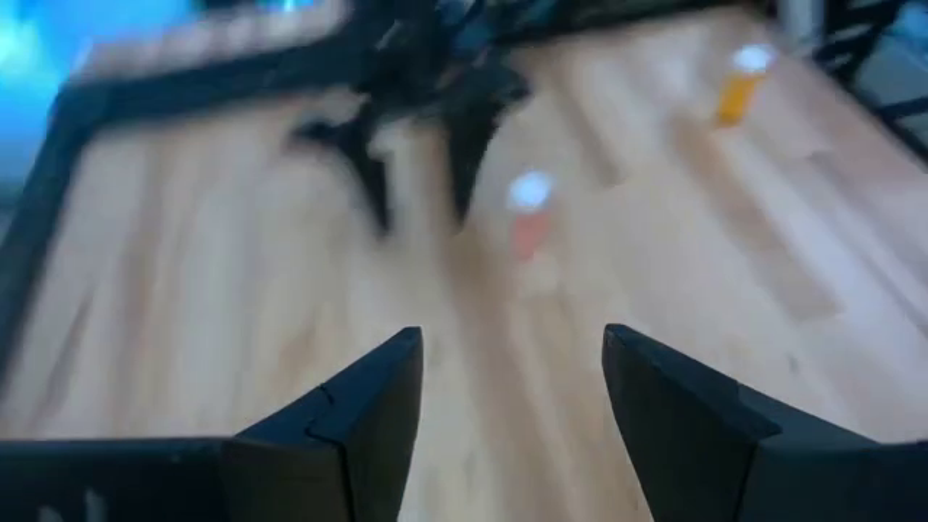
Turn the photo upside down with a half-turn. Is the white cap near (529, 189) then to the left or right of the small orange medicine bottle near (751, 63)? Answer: right
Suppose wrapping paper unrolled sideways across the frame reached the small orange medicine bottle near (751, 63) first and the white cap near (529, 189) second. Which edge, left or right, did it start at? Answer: right
